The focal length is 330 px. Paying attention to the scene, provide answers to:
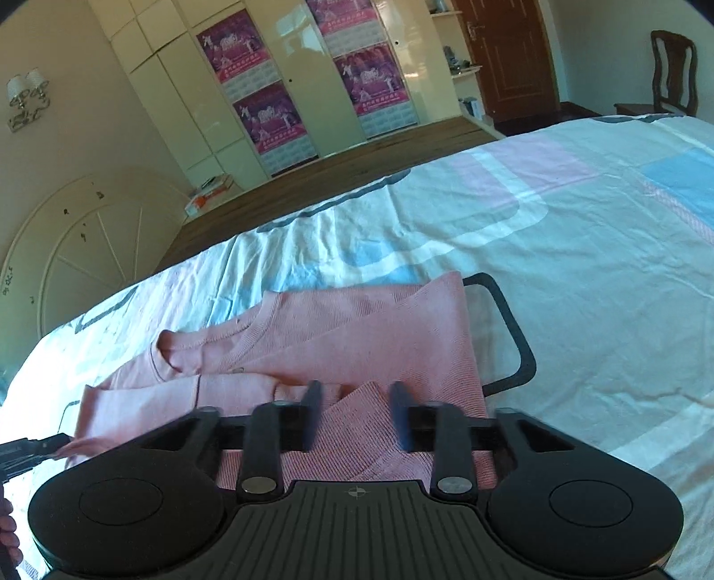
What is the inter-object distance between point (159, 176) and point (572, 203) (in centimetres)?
242.6

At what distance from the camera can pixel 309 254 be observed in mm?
391

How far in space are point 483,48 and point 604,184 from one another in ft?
9.27

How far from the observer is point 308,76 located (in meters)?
1.84

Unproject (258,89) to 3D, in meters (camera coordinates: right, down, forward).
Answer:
(-0.695, -1.526, 1.863)

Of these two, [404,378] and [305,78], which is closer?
[404,378]

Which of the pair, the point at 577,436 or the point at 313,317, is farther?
the point at 313,317

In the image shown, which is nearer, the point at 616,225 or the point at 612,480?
the point at 612,480

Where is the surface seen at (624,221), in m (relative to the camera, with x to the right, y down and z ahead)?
(0.254, -0.084, 0.235)

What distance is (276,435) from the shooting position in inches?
3.00

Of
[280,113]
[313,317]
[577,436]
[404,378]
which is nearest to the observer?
[577,436]

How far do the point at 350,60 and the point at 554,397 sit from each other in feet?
7.78

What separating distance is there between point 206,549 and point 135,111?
2.73m

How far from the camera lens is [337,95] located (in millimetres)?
1955

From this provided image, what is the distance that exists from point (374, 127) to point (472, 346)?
7.651 ft

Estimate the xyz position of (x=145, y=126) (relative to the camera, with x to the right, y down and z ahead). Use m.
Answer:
(-1.563, -1.341, 1.793)

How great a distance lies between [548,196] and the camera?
0.30 meters

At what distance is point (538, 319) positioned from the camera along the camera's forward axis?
0.712 feet

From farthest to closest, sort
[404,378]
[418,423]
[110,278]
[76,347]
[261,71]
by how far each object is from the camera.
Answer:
[261,71] → [110,278] → [76,347] → [404,378] → [418,423]

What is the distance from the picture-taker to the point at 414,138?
1.58 meters

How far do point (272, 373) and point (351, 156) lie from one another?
1.66m

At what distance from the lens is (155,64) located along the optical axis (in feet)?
5.11

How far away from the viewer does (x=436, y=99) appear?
2.00m
